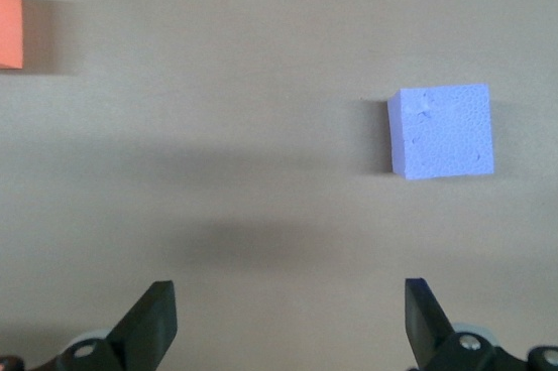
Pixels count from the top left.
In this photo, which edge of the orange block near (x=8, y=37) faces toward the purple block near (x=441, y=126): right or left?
right
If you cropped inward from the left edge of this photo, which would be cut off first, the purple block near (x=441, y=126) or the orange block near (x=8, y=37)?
the orange block
